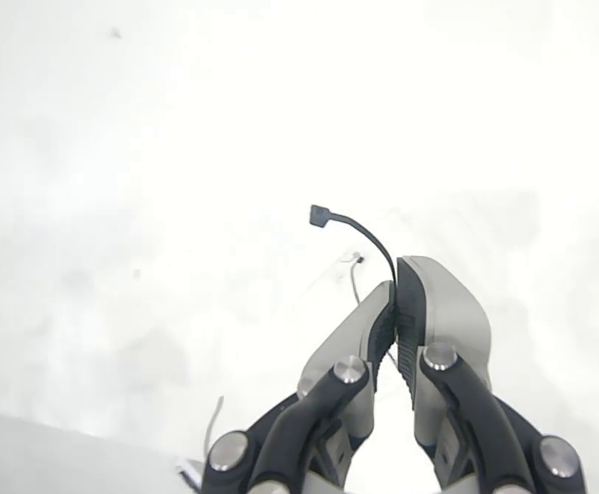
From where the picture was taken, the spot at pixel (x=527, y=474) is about 5 cm away.
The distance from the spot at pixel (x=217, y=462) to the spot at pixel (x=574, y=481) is 7 cm.
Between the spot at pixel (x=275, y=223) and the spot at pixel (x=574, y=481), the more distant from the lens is the spot at pixel (x=275, y=223).
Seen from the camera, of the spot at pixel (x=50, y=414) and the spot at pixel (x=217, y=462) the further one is the spot at pixel (x=50, y=414).
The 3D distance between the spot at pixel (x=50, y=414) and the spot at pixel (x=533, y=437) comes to 61 cm.
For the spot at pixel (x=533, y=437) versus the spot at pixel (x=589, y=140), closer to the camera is the spot at pixel (x=533, y=437).
